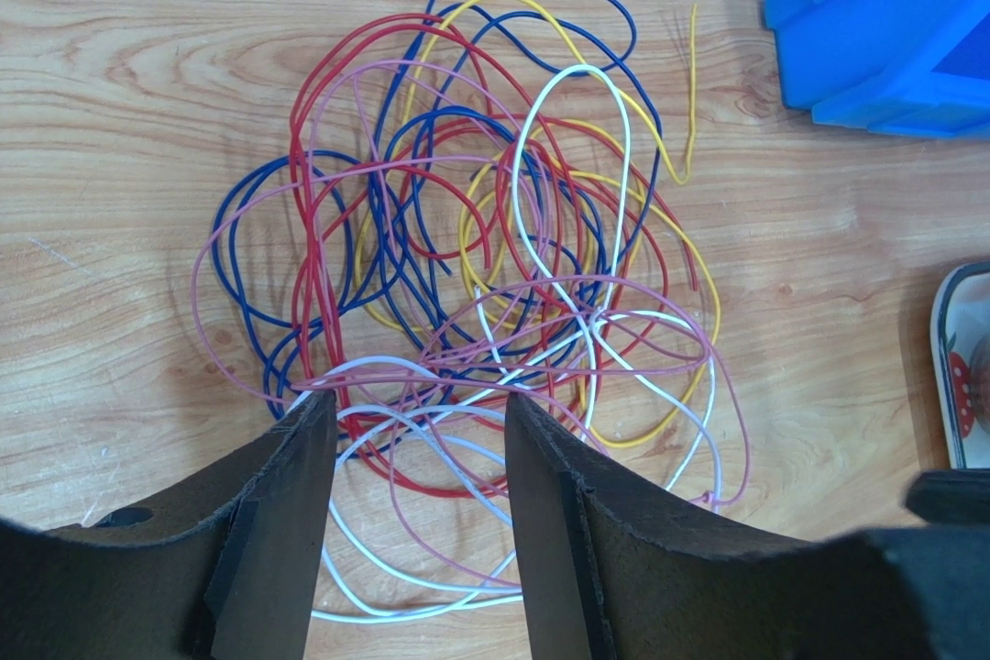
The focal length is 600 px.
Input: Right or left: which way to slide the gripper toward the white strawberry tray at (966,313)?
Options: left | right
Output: right
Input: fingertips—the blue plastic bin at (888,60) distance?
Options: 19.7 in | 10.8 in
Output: 10.8 in
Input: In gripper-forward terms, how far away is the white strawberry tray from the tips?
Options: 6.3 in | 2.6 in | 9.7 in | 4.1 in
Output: 6.3 in
